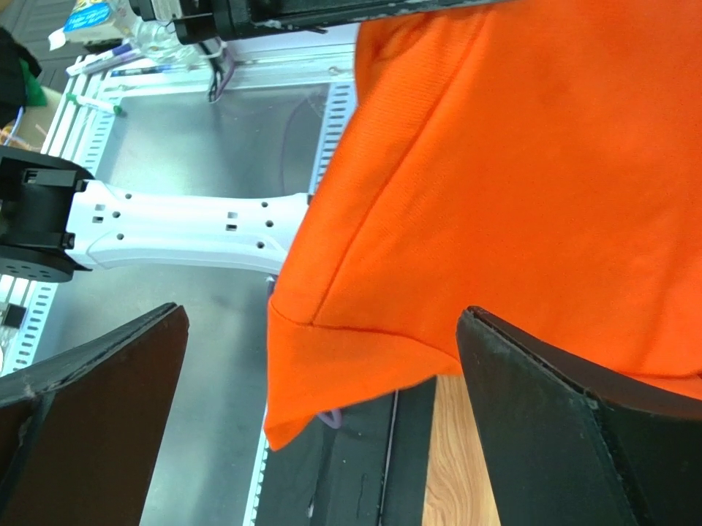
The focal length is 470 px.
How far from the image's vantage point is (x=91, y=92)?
723 mm

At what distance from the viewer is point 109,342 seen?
103 mm

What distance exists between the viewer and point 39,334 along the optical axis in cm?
59.1

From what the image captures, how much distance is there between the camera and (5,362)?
0.592 m

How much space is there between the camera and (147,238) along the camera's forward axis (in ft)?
1.164

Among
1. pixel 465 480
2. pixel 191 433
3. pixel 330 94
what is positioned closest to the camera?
pixel 465 480

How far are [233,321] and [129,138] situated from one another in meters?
0.346

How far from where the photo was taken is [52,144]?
2.318 ft

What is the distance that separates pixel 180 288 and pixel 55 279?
0.193 m

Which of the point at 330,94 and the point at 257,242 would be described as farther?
the point at 330,94

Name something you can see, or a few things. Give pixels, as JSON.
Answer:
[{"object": "shirt", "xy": [572, 164]}]

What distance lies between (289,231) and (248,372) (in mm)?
203

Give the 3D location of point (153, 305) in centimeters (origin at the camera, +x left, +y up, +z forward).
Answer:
(24.1, -5.1, 56.0)

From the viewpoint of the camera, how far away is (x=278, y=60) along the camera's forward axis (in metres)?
0.636

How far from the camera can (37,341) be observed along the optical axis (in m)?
0.589

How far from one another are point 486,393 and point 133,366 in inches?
3.51

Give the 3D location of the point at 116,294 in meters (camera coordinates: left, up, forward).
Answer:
(0.298, -0.039, 0.579)

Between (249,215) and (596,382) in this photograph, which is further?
(249,215)
